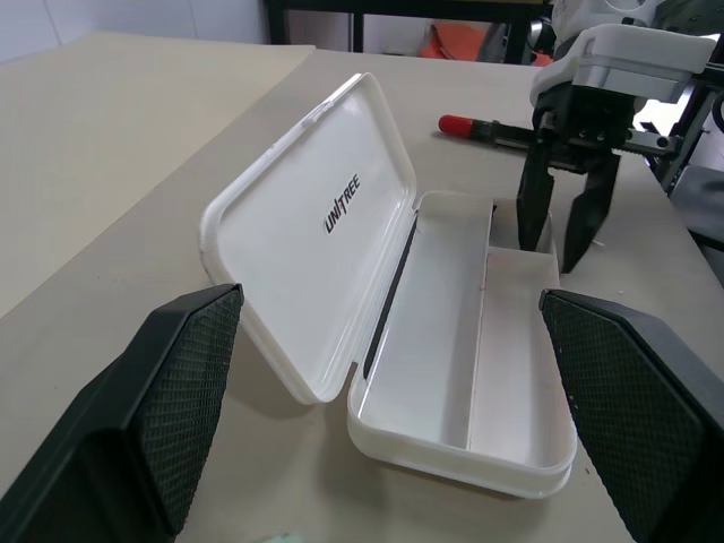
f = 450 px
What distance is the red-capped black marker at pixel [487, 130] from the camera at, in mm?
Roughly 429 mm from the viewpoint.

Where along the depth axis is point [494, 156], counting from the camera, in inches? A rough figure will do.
Close to 17 in.

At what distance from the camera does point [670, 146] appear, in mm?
Its depth is about 277 mm.

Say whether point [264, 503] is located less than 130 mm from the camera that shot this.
No

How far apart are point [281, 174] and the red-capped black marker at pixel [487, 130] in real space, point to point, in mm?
roughly 297 mm

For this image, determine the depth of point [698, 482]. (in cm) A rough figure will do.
Depth: 6 cm.

